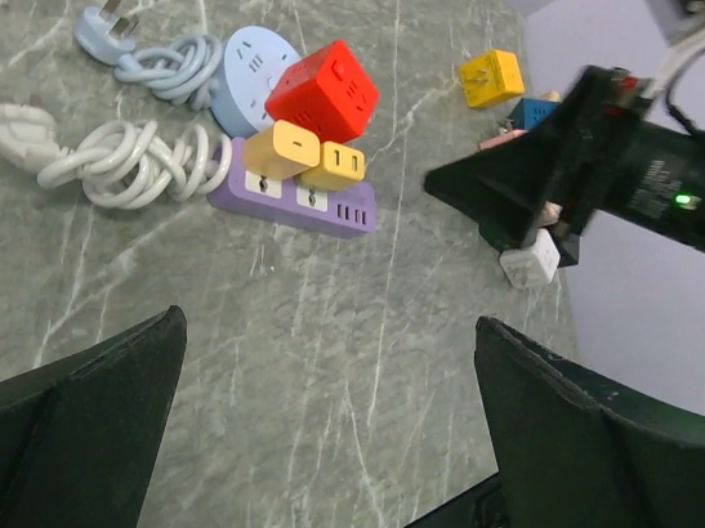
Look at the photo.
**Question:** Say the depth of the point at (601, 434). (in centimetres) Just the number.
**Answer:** 8

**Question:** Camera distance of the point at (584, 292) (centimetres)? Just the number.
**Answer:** 84

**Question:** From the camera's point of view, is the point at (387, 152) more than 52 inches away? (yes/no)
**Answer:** No.

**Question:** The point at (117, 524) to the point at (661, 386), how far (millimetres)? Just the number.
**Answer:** 857

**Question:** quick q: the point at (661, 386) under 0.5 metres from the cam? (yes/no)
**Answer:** No.

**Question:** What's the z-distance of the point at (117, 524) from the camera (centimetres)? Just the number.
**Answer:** 11

